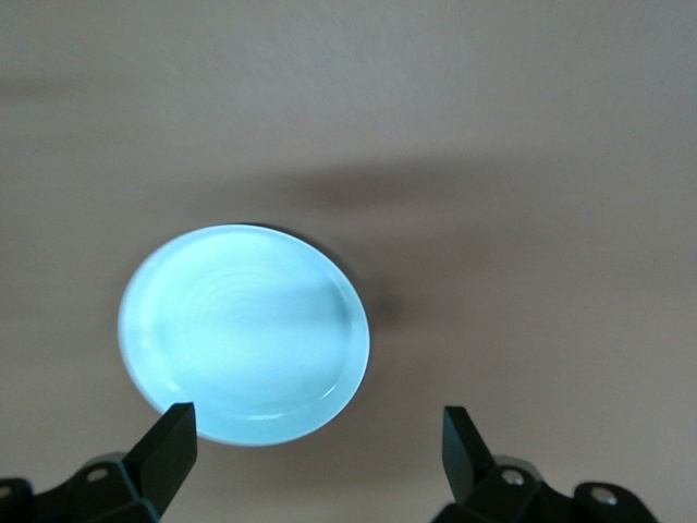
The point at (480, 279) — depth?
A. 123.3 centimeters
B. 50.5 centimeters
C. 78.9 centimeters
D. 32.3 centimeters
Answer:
D
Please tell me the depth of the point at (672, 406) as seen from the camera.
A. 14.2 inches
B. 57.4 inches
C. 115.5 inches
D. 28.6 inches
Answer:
A
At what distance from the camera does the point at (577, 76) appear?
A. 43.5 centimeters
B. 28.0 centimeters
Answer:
B
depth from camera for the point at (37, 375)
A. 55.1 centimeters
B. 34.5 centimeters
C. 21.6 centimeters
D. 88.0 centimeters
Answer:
B
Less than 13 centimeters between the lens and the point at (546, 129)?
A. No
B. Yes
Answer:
A
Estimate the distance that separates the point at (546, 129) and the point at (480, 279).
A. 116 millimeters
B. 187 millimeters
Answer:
A
